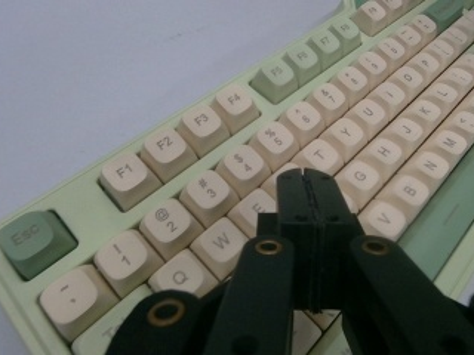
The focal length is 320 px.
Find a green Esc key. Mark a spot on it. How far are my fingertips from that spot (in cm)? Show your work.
Where the fingertips would meet: at (295, 199), depth ~ 11.4 cm
Green Esc key: at (36, 240), depth ~ 10.8 cm
Forward = object depth - fingertip depth = 10.8 - 11.4 = -0.6 cm
Right of the fingertips ~ -8.8 cm
Down from the fingertips ~ 1.4 cm
Total distance = sqrt(forward**2 + right**2 + down**2) = sqrt((-0.6)**2 + (-8.8)**2 + 1.4**2) = 8.9 cm
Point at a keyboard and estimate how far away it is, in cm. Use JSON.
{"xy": [415, 99], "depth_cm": 17.1}
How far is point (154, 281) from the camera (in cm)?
11.0
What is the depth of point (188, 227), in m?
0.119
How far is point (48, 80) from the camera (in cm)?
20.3
